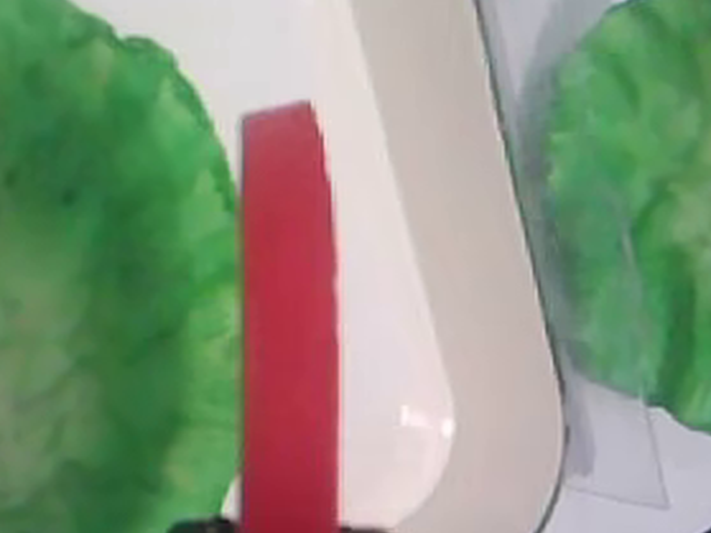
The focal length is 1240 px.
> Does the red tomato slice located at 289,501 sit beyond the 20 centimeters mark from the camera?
No.
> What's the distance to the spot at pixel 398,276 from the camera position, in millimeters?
Around 282 millimeters.
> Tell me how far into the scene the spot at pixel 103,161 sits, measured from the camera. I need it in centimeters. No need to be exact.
Maybe 19 centimeters.
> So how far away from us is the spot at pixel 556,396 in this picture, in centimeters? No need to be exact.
About 29 centimeters from the camera.
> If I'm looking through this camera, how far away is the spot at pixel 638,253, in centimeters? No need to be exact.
Looks like 32 centimeters.
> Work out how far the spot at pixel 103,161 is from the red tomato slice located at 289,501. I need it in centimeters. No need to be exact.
roughly 10 centimeters
